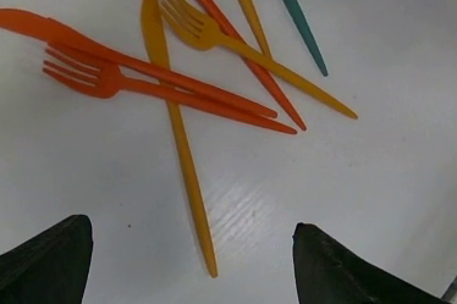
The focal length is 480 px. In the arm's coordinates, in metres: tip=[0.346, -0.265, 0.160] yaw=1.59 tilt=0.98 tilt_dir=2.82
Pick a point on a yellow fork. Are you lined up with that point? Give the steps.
Yellow fork: at (197, 18)
Going straight down, the gripper lands at: (88, 207)
Offset right in the picture ≈ 0.065 m
Offset up in the picture ≈ 0.119 m
Picture right, in the arm's axes = (cos(yaw), sin(yaw)) = (cos(1.59), sin(1.59)) = (-0.019, 1.000)
Picture up, in the arm's axes = (-sin(yaw), cos(yaw)) = (-1.000, -0.019)
Move = offset right × picture right + offset up × picture up = 0.065 × (-0.019, 1.000) + 0.119 × (-1.000, -0.019) = (-0.120, 0.063) m
Target = tip + move = (0.346, -0.265) + (-0.120, 0.063) = (0.226, -0.202) m
Distance to move = √((-0.120)² + 0.063²) = 0.136 m
Lined up (within 0.02 m)? 0.136 ≥ 0.02, so no
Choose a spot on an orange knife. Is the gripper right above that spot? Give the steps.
Orange knife: at (50, 31)
Going straight down, the gripper lands at: (88, 207)
Offset right in the picture ≈ -0.023 m
Offset up in the picture ≈ 0.099 m
Picture right, in the arm's axes = (cos(yaw), sin(yaw)) = (cos(1.59), sin(1.59)) = (-0.019, 1.000)
Picture up, in the arm's axes = (-sin(yaw), cos(yaw)) = (-1.000, -0.019)
Move = offset right × picture right + offset up × picture up = -0.023 × (-0.019, 1.000) + 0.099 × (-1.000, -0.019) = (-0.099, -0.025) m
Target = tip + move = (0.346, -0.265) + (-0.099, -0.025) = (0.247, -0.290) m
Distance to move = √((-0.099)² + (-0.025)²) = 0.102 m
Lined up (within 0.02 m)? 0.102 ≥ 0.02, so no
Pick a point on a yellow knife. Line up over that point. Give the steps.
Yellow knife: at (175, 122)
Going straight down, the gripper lands at: (88, 207)
Offset right in the picture ≈ 0.053 m
Offset up in the picture ≈ 0.053 m
Picture right, in the arm's axes = (cos(yaw), sin(yaw)) = (cos(1.59), sin(1.59)) = (-0.019, 1.000)
Picture up, in the arm's axes = (-sin(yaw), cos(yaw)) = (-1.000, -0.019)
Move = offset right × picture right + offset up × picture up = 0.053 × (-0.019, 1.000) + 0.053 × (-1.000, -0.019) = (-0.054, 0.052) m
Target = tip + move = (0.346, -0.265) + (-0.054, 0.052) = (0.292, -0.213) m
Distance to move = √((-0.054)² + 0.052²) = 0.075 m
Lined up before moving (within 0.02 m)? 0.075 ≥ 0.02, so no
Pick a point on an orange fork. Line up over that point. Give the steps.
Orange fork: at (81, 73)
Going straight down, the gripper lands at: (88, 207)
Offset right in the picture ≈ -0.006 m
Offset up in the picture ≈ 0.077 m
Picture right, in the arm's axes = (cos(yaw), sin(yaw)) = (cos(1.59), sin(1.59)) = (-0.019, 1.000)
Picture up, in the arm's axes = (-sin(yaw), cos(yaw)) = (-1.000, -0.019)
Move = offset right × picture right + offset up × picture up = -0.006 × (-0.019, 1.000) + 0.077 × (-1.000, -0.019) = (-0.077, -0.007) m
Target = tip + move = (0.346, -0.265) + (-0.077, -0.007) = (0.269, -0.272) m
Distance to move = √((-0.077)² + (-0.007)²) = 0.077 m
Lined up before moving (within 0.02 m)? 0.077 ≥ 0.02, so no
